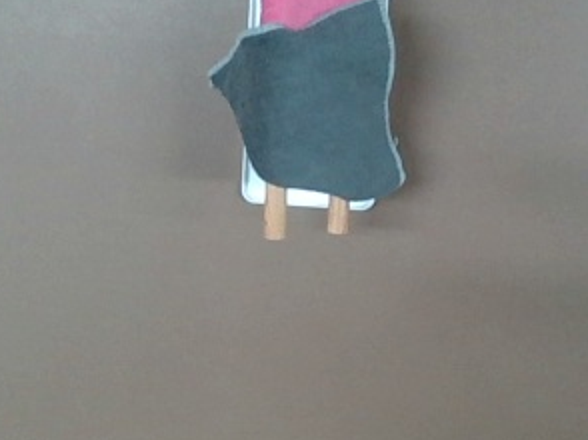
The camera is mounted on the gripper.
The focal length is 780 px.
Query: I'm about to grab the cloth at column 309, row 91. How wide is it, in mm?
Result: Around 100 mm
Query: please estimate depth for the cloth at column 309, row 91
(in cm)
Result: Around 48.6 cm
